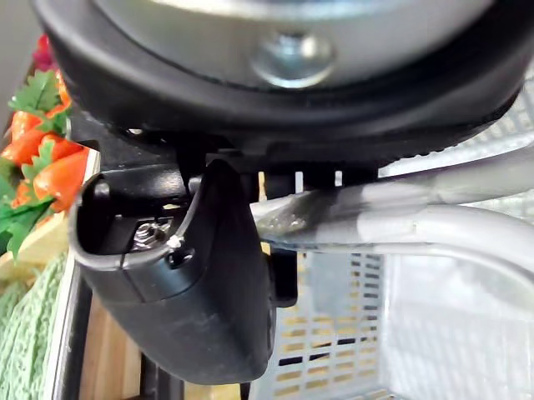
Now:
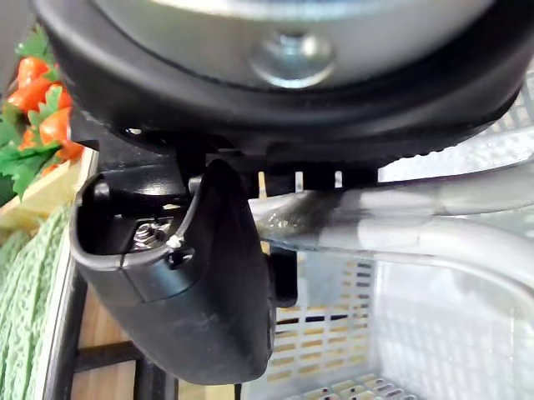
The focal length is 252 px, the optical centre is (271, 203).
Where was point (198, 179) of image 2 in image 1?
on the gripper
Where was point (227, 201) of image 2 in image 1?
on the gripper
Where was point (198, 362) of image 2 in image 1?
on the gripper
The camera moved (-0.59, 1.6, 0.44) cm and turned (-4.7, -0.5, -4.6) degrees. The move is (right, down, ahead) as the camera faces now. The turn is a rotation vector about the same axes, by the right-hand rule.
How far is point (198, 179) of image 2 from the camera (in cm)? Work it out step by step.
In image 1: it moves with the camera, so can't triangulate
Depth ≈ 6.3 cm
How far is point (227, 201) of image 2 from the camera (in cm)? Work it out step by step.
In image 1: it moves with the camera, so can't triangulate
Depth ≈ 6.5 cm
